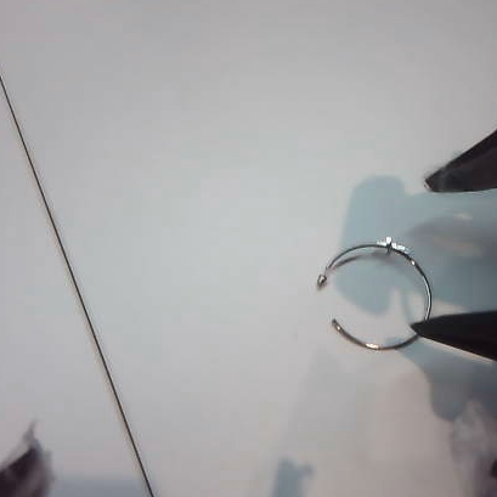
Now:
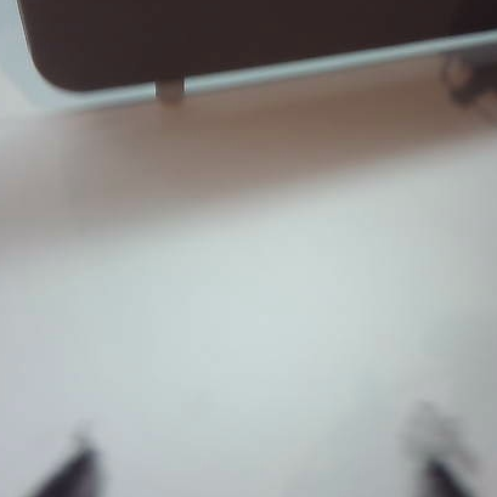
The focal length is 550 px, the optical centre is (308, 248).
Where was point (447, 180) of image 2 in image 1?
out of view
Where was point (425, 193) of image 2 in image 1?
out of view
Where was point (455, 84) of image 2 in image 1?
out of view
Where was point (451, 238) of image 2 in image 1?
out of view
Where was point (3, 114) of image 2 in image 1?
out of view
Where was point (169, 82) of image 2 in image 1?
out of view
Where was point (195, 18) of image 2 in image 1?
out of view
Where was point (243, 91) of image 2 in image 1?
out of view
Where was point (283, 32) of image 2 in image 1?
out of view
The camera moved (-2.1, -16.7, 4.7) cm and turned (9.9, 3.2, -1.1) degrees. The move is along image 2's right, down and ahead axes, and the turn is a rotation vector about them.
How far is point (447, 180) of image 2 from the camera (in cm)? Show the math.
Same point in image 1: out of view, so can't triangulate
Depth ≈ 47.6 cm
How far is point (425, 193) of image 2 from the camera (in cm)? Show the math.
Same point in image 1: out of view, so can't triangulate
Depth ≈ 46.2 cm
